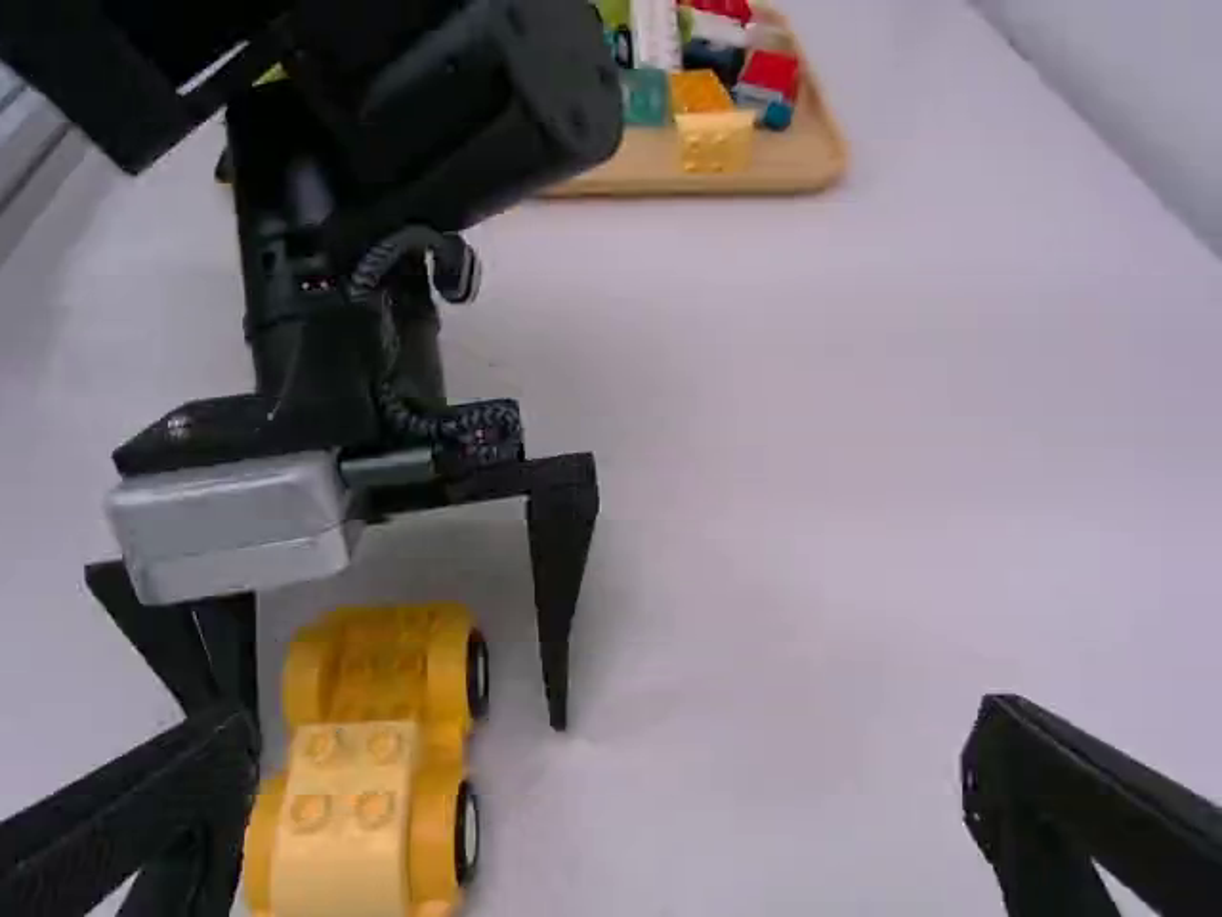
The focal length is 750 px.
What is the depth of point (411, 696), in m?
0.23
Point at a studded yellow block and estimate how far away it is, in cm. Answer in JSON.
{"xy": [715, 142], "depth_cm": 43.0}
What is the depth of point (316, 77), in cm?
17.4
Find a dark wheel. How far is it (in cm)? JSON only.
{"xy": [468, 803], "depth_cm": 21.3}
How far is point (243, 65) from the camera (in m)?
0.17
